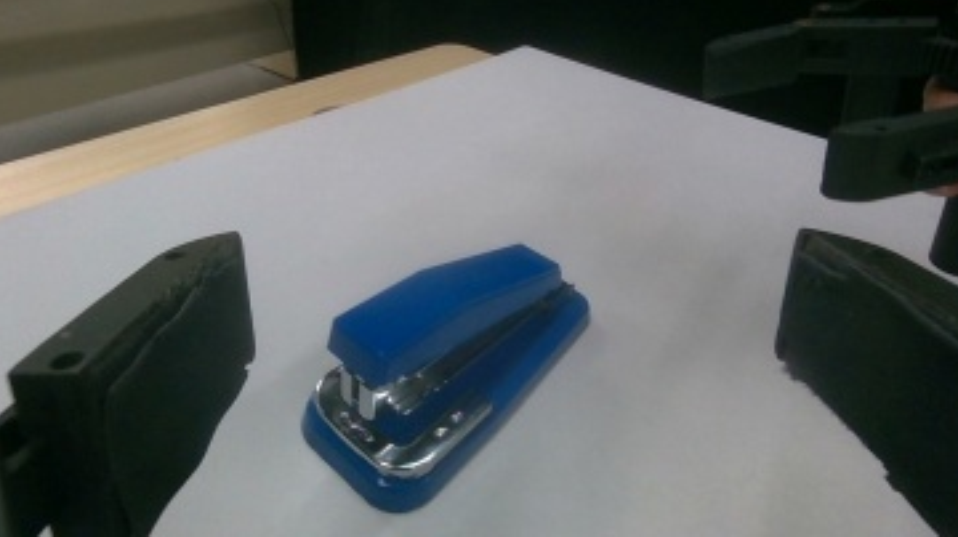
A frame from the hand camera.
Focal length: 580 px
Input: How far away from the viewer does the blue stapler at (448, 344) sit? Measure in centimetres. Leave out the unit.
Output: 19.5
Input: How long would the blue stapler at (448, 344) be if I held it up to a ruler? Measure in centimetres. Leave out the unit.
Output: 11.3
